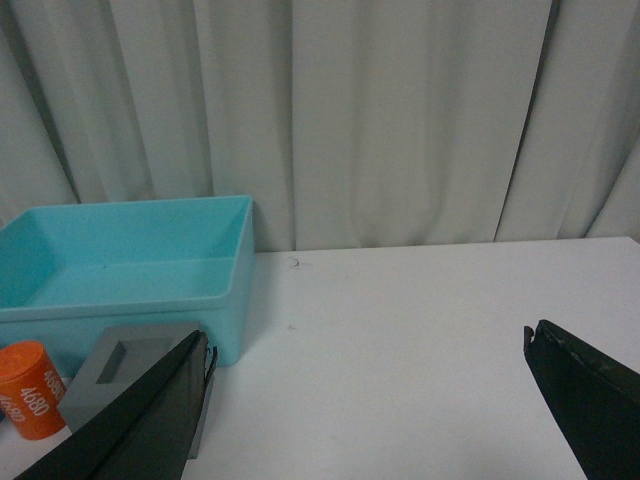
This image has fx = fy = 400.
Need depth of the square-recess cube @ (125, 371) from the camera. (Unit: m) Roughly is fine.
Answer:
About 0.35 metres.
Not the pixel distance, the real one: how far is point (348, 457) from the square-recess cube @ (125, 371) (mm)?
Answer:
About 209 millimetres.
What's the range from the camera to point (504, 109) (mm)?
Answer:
About 509 millimetres.
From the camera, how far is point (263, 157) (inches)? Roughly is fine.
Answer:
About 22 inches.
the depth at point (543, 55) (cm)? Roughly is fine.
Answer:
About 49 centimetres.
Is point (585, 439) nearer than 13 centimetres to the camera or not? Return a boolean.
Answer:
True
